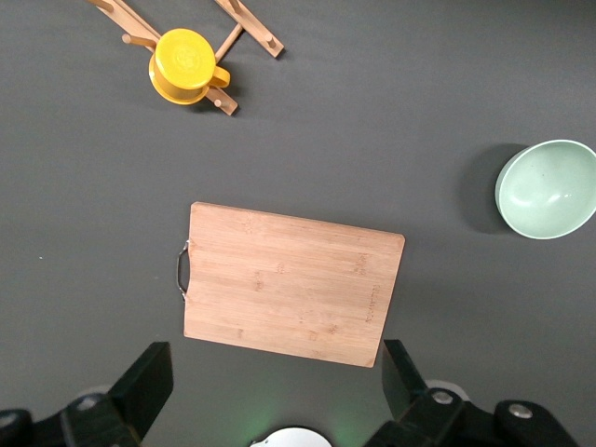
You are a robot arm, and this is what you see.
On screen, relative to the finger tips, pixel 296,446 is lower.
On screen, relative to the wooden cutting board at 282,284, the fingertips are lower.
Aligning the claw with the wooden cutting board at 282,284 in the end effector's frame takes 19 millimetres to the left and 65 millimetres down.
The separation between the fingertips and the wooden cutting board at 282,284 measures 416 millimetres.
